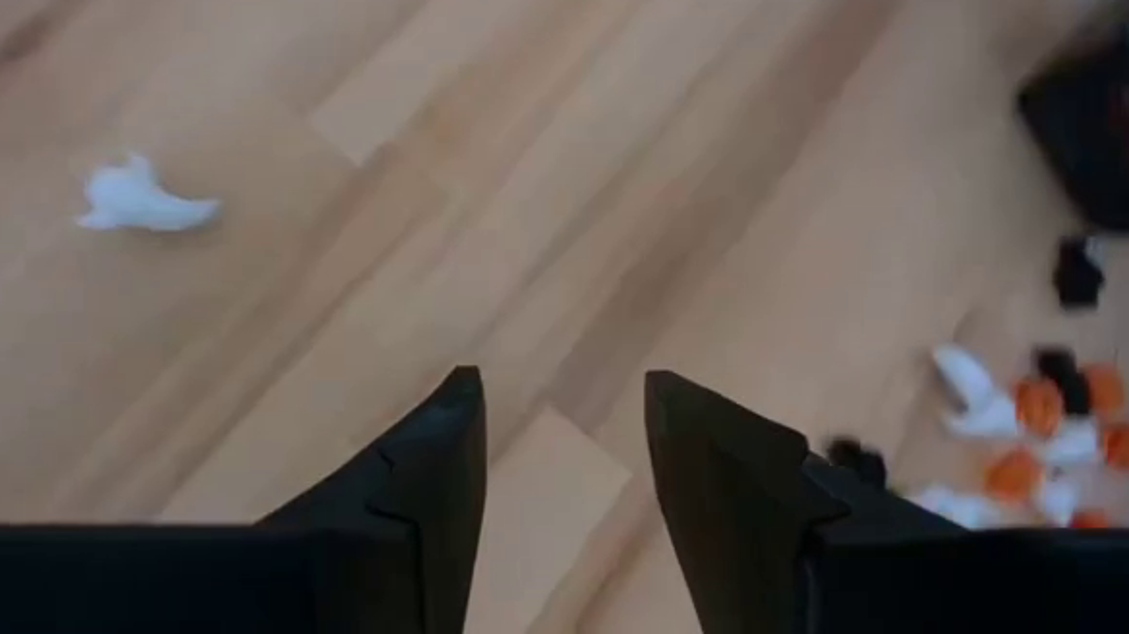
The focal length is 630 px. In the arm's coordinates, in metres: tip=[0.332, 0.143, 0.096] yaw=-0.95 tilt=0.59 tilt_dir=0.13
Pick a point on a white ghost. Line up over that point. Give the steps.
White ghost: at (130, 201)
Where the gripper would land: (462, 401)
Gap right in the picture ~ -0.097 m
Gap up in the picture ~ 0.055 m
Picture right, in the arm's axes = (cos(yaw), sin(yaw)) = (cos(-0.95), sin(-0.95)) = (0.582, -0.813)
Picture up, in the arm's axes = (-sin(yaw), cos(yaw)) = (0.813, 0.582)
Move = gap right * picture right + gap up * picture up = -0.097 * (0.582, -0.813) + 0.055 * (0.813, 0.582) = (-0.012, 0.111) m
Target = tip + move = (0.332, 0.143) + (-0.012, 0.111) = (0.320, 0.254) m
Length of the move = sqrt((-0.012)**2 + 0.111**2) = 0.112 m
Lined up already (within 0.02 m)? 0.112 >= 0.02, so no
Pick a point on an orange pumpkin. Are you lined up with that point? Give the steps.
Orange pumpkin: at (1037, 395)
Where the gripper would land: (462, 401)
Gap right in the picture ~ 0.261 m
Gap up in the picture ~ 0.000 m
Picture right, in the arm's axes = (cos(yaw), sin(yaw)) = (cos(-0.95), sin(-0.95)) = (0.582, -0.813)
Picture up, in the arm's axes = (-sin(yaw), cos(yaw)) = (0.813, 0.582)
Move = gap right * picture right + gap up * picture up = 0.261 * (0.582, -0.813) + 0.000 * (0.813, 0.582) = (0.152, -0.212) m
Target = tip + move = (0.332, 0.143) + (0.152, -0.212) = (0.484, -0.069) m
Length of the move = sqrt(0.152**2 + (-0.212)**2) = 0.261 m
Lined up (within 0.02 m)? 0.261 >= 0.02, so no
